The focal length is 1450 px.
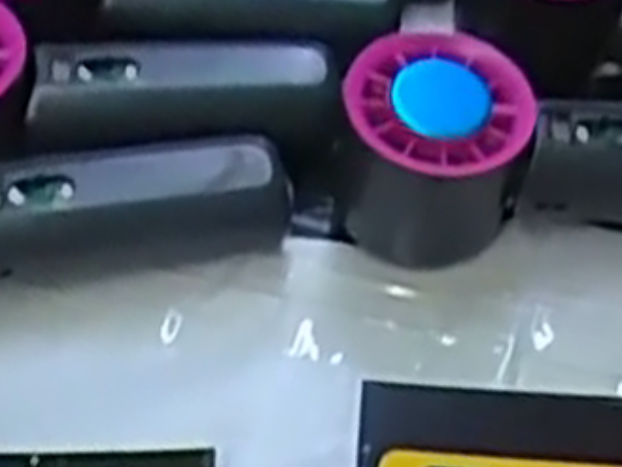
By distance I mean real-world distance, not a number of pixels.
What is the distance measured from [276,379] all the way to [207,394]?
0.022 meters

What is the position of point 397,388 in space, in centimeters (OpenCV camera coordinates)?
(2.6, 4.6, 42.8)

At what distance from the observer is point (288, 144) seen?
1.549ft

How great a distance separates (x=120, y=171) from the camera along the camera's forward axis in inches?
17.58

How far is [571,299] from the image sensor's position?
45.1 cm

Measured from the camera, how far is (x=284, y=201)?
452mm

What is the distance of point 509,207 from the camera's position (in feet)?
1.526

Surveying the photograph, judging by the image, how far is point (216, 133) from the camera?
0.459 meters

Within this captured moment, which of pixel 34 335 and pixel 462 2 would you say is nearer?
pixel 34 335

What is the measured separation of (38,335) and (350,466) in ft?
0.344

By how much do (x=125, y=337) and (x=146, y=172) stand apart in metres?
0.051

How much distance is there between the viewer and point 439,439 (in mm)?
418

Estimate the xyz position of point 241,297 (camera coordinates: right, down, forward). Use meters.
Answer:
(-0.022, 0.020, 0.457)

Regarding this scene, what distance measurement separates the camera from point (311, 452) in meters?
0.416

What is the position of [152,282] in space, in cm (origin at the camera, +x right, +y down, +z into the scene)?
(-5.0, 1.5, 45.3)

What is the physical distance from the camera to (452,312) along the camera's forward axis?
448mm

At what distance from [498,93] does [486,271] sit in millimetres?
57

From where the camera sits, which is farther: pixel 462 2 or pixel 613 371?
pixel 462 2

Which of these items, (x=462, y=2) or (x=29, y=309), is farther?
(x=462, y=2)

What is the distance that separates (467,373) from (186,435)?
0.286 ft

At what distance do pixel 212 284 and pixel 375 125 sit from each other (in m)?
0.075
